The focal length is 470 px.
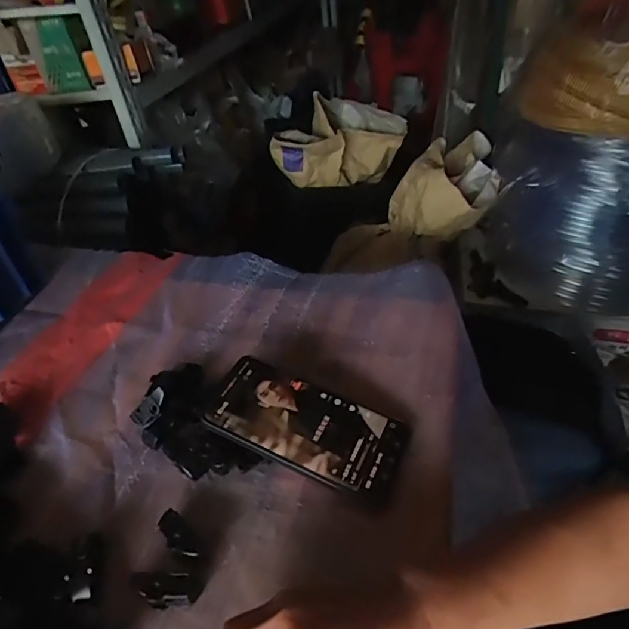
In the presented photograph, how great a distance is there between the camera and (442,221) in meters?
0.812

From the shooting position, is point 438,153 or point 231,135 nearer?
point 438,153

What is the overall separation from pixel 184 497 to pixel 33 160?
718 millimetres

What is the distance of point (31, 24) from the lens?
914mm

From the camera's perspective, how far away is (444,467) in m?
0.371

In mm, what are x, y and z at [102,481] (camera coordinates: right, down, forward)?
(-176, 139, 388)

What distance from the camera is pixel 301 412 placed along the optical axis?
15.45 inches

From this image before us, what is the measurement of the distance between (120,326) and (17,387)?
0.382 feet

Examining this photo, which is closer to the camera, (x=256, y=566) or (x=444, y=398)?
(x=256, y=566)

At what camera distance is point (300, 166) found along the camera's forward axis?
1.117 metres

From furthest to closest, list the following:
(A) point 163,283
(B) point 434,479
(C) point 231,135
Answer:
(C) point 231,135
(A) point 163,283
(B) point 434,479

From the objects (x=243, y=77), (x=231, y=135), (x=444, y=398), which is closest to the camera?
(x=444, y=398)

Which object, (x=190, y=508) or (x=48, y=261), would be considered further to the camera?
(x=48, y=261)

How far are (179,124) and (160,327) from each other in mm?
793

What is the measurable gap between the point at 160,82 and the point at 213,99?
0.263 meters

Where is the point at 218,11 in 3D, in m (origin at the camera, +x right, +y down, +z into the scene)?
(-0.260, -0.823, 1.270)

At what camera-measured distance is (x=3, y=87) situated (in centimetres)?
105.1

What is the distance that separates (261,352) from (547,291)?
1.974 feet

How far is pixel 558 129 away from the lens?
0.723 meters

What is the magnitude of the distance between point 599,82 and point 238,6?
1.102 meters

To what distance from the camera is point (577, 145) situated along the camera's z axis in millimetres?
718

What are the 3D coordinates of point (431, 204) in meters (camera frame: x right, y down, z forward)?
(0.199, -0.188, 0.799)

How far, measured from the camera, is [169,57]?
3.332ft
